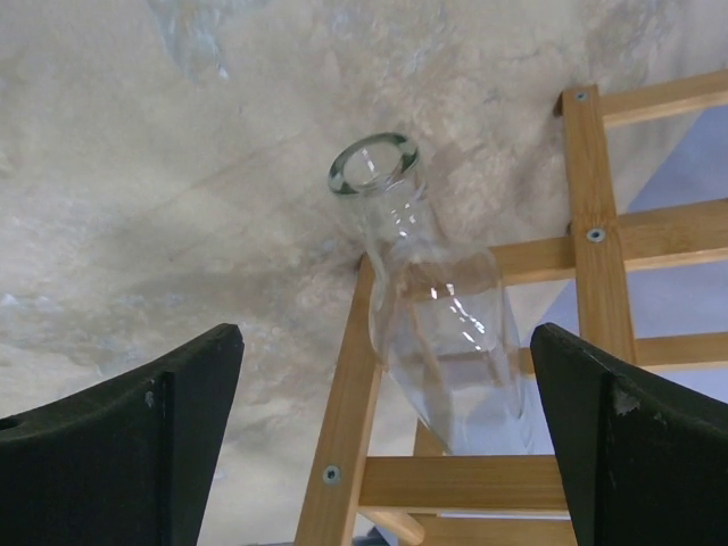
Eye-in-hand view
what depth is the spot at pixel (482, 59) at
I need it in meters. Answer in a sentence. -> The distance from the camera to the spot at pixel (482, 59) is 0.239 m.
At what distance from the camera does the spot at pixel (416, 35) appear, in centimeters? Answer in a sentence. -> The depth of the spot at pixel (416, 35) is 21.3 cm.
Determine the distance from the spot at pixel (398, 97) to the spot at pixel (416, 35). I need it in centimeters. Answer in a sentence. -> From the spot at pixel (398, 97) to the spot at pixel (416, 35) it is 2.6 cm.
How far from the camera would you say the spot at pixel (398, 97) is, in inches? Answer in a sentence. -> Relative to the camera, the spot at pixel (398, 97) sits at a depth of 8.8 in.
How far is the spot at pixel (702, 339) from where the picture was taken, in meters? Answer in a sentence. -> Relative to the camera, the spot at pixel (702, 339) sits at a depth of 0.272 m.
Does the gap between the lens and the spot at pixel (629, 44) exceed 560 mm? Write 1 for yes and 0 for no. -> 0
